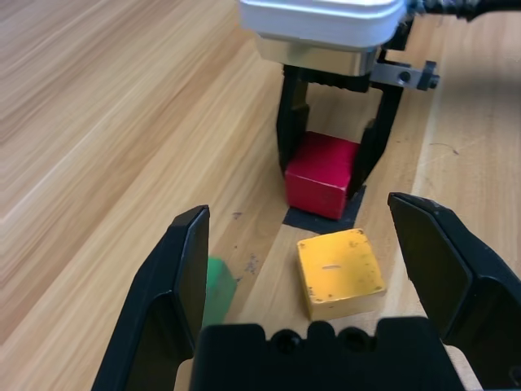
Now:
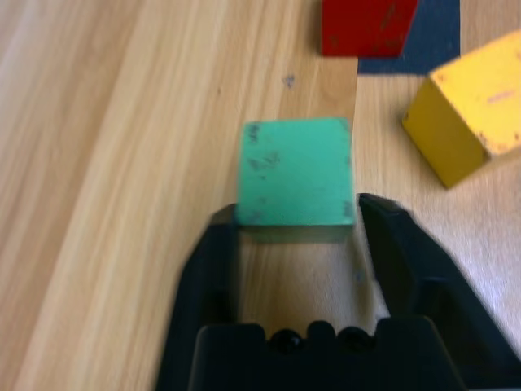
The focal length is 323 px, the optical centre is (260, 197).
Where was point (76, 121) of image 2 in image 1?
[94, 204]
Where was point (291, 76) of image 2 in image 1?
[239, 213]
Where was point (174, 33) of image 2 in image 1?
[178, 164]
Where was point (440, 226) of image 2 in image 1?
hidden
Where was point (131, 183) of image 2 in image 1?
[110, 257]
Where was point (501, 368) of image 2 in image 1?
on the gripper
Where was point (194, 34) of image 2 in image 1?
[191, 168]
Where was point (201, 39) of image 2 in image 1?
[193, 172]
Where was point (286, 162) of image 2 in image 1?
hidden
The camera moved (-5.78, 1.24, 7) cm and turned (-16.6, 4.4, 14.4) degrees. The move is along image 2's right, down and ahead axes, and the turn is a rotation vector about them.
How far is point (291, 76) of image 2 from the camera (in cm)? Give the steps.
In image 1: (239, 213)
Lens distortion: small
Corrected for the turn = (239, 213) rotated by (16.6, -4.4, -14.4) degrees = (206, 127)
Parallax in x = 206 - 291 = -85 px
Pixels from centre = 206 - 260 = -54 px
Depth = (focal length · move right - pixels from centre · move ahead) / parallax = (323 · (-5.78) - (-54) · 7) / (-85) = (-1866.94 - (-378)) / (-85) = -1488.94 / (-85) = 17.5 cm
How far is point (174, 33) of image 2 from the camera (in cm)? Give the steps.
In image 1: (178, 164)
Lens distortion: small
Corrected for the turn = (178, 164) rotated by (16.6, -4.4, -14.4) degrees = (126, 90)
Parallax in y = 90 - 33 = 57 px
Pixels from centre = 90 - 197 = -107 px
Depth = (focal length · move down - pixels from centre · move ahead) / parallax = (323 · 1.24 - (-107) · 7) / 57 = (400.52 - (-749)) / 57 = 1149.52 / 57 = 20.2 cm
